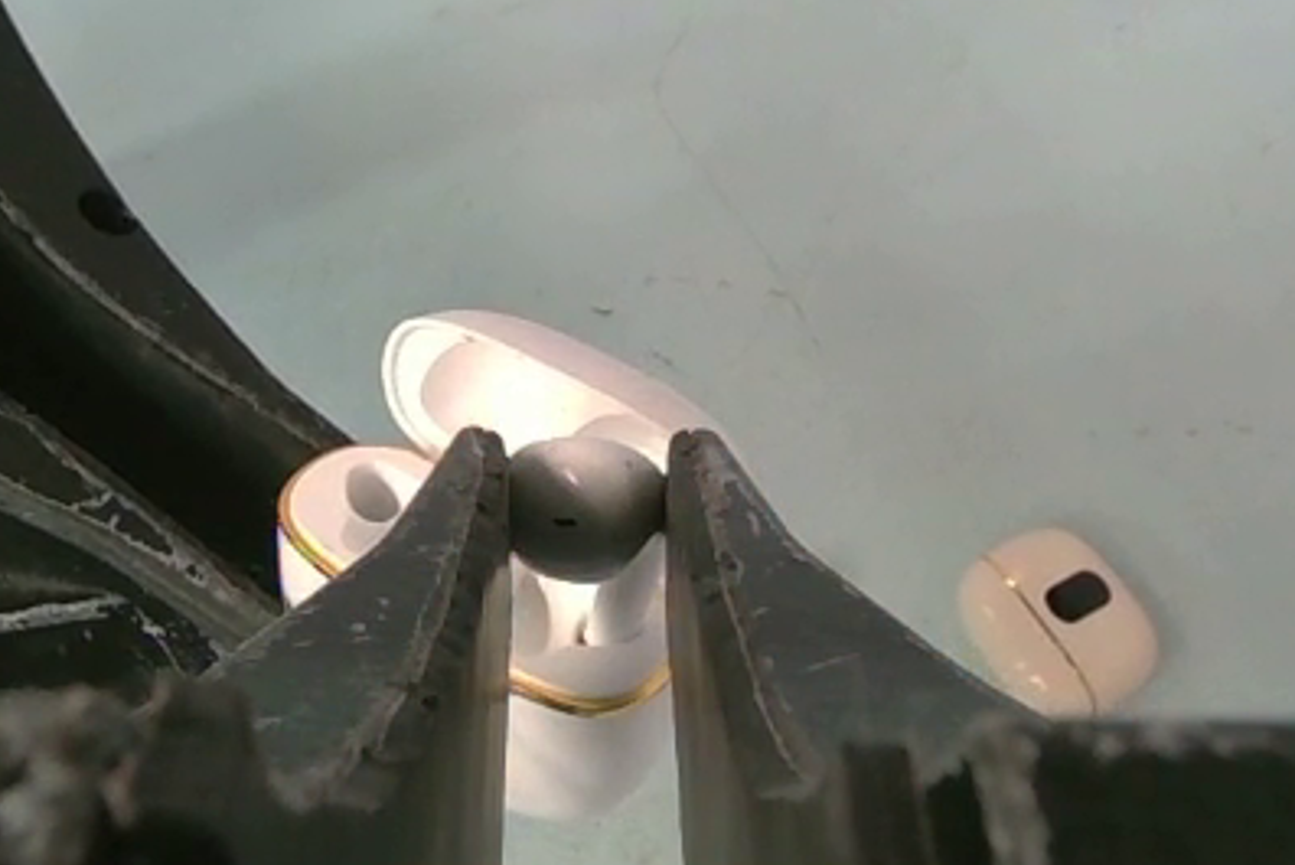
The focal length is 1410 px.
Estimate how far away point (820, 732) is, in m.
0.07
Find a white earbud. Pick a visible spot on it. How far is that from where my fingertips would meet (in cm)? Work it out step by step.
Where the fingertips would meet: pixel (588, 458), depth ~ 14.9 cm
White earbud: pixel (588, 501), depth ~ 14.3 cm
Ahead = object depth - fingertip depth = 14.3 - 14.9 = -0.6 cm
Right of the fingertips ~ 0.0 cm
Down from the fingertips ~ 0.4 cm
Distance = sqrt(ahead**2 + right**2 + down**2) = sqrt((-0.6)**2 + 0.0**2 + 0.4**2) = 0.7 cm
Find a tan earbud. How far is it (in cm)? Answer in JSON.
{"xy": [1061, 618], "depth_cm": 39.4}
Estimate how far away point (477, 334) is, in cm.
17.8
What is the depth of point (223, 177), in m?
0.57
